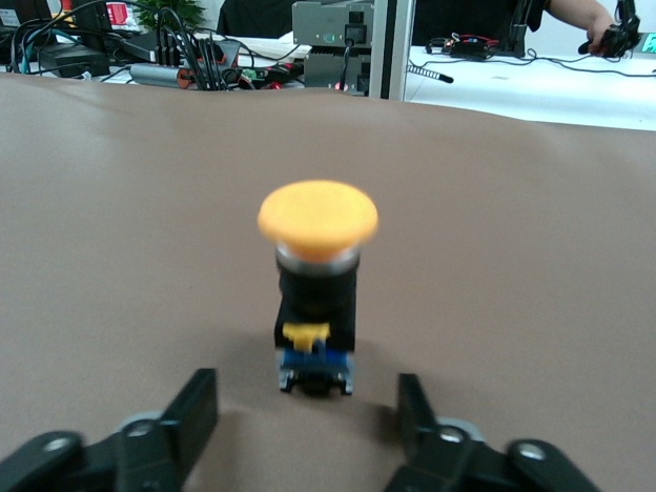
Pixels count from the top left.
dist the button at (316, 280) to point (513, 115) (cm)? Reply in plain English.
Roughly 54.5 cm in a straight line.
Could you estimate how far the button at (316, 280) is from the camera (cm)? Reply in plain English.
12.4 cm, roughly.
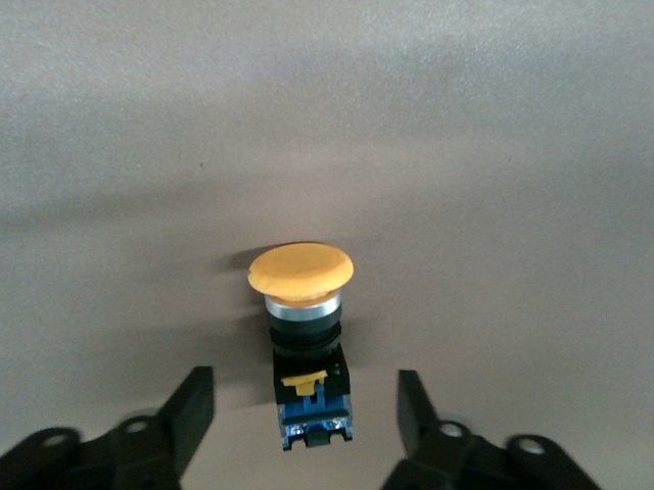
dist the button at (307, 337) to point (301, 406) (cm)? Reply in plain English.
Roughly 2.8 cm in a straight line.
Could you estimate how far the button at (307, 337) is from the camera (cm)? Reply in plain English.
14.6 cm, roughly.
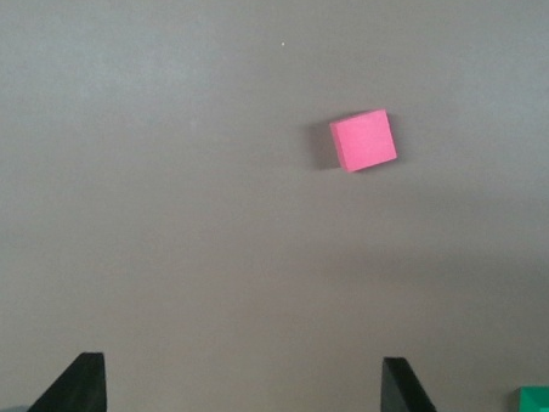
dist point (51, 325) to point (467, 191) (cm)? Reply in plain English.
Roughly 59.6 cm in a straight line.
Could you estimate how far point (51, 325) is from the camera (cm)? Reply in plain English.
65.7 cm, roughly.
